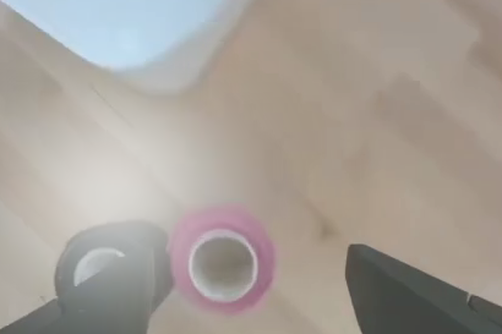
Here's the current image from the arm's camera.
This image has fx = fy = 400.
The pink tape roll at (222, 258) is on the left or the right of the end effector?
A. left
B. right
A.
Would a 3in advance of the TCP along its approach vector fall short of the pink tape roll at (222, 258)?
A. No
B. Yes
B.
